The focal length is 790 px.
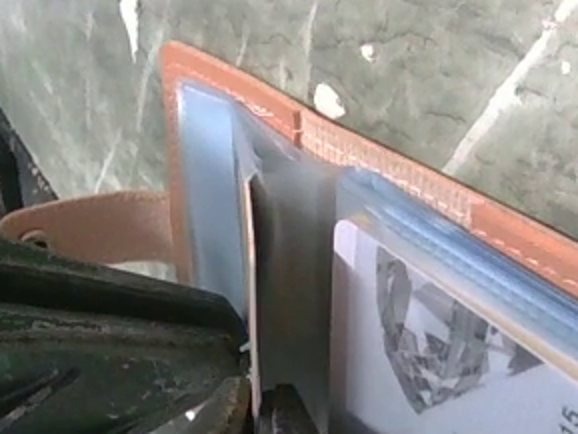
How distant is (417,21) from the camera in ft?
0.370

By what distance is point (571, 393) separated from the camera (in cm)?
8.5

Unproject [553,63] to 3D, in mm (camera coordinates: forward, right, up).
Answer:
(94, 31, 18)

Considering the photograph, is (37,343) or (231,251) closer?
(37,343)

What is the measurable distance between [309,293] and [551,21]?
0.066 meters

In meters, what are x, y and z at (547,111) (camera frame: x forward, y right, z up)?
(0.097, 0.031, 0.013)

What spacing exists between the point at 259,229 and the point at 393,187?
0.107 ft

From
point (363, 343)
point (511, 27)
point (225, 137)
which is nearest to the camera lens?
point (511, 27)

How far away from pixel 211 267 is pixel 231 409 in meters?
0.067

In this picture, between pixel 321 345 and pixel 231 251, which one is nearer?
pixel 321 345

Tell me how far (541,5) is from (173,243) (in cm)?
13.3

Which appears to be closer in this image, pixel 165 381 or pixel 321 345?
pixel 321 345

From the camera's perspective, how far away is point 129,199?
211mm

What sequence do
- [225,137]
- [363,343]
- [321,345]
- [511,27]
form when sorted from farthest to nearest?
[225,137]
[321,345]
[363,343]
[511,27]

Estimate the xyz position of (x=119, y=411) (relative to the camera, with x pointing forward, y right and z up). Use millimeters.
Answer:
(167, -37, -42)

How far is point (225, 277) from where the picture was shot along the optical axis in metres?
0.183

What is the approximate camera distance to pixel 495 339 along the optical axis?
0.308 feet

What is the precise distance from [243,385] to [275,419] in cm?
3.1

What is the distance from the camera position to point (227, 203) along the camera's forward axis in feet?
0.561

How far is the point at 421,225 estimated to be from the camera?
110 millimetres

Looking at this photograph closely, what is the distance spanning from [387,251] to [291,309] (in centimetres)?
4.2

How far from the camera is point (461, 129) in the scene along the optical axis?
0.362ft

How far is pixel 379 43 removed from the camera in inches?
4.76
